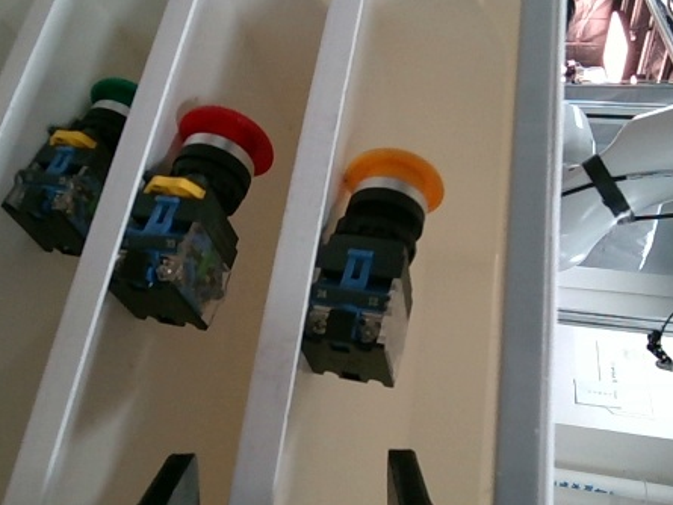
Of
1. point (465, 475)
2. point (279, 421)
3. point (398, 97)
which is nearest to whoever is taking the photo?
point (279, 421)

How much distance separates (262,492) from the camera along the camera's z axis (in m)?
0.146

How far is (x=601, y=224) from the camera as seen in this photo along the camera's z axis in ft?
2.159

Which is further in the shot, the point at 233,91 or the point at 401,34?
the point at 233,91

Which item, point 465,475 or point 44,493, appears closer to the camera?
point 44,493

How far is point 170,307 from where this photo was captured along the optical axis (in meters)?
0.193

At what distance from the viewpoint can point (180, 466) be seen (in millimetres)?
148

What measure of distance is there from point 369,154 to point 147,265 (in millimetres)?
81

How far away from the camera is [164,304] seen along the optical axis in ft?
0.628

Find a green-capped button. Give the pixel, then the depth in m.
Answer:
(86, 171), 0.234 m

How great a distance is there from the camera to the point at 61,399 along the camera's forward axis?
0.171 meters

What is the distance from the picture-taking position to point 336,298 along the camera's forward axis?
0.562ft

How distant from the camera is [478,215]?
23.0cm

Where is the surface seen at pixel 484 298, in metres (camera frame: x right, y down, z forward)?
(0.057, 0.018, 0.225)

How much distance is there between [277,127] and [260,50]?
1.32 inches

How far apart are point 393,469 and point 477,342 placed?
0.290 ft

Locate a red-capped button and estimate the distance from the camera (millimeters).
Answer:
[200, 226], 193 millimeters

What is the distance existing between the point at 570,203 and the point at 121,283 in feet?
1.919

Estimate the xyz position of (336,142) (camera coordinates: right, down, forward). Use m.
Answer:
(0.000, -0.035, 0.186)
